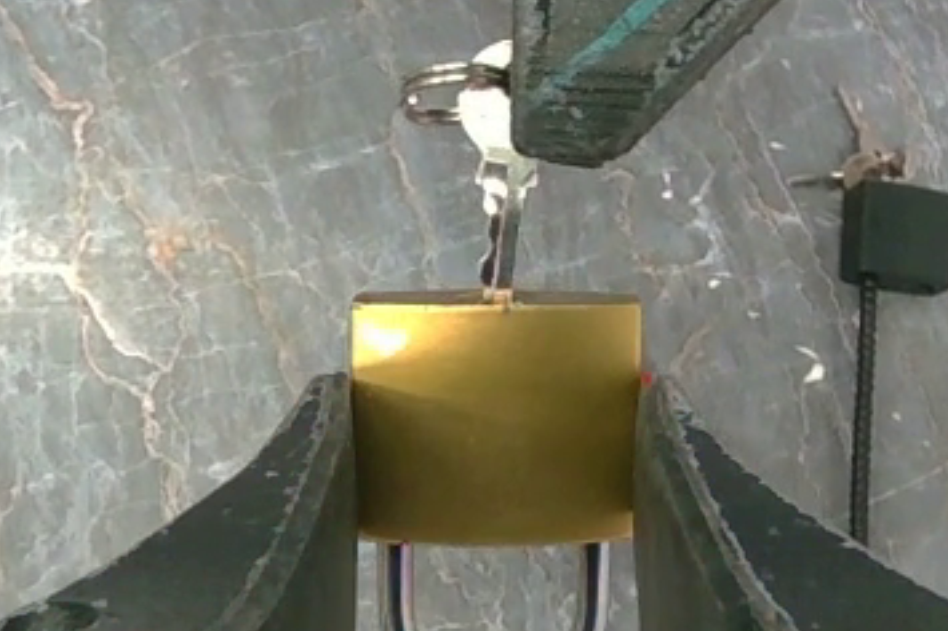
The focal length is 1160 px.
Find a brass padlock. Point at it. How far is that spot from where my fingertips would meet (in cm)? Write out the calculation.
Where the fingertips would meet: pixel (505, 398), depth ≈ 15.0 cm
Brass padlock: pixel (495, 383), depth ≈ 14.3 cm
Ahead = object depth - fingertip depth = 14.3 - 15.0 = -0.7 cm
Right of the fingertips ≈ -0.1 cm
Down from the fingertips ≈ -0.3 cm
Straight-line distance = sqrt(ahead^2 + right^2 + down^2) = sqrt((-0.7)^2 + (-0.1)^2 + (-0.3)^2) = 0.8 cm
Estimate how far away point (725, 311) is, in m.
0.36
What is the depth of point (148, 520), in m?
0.30
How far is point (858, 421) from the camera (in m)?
0.35
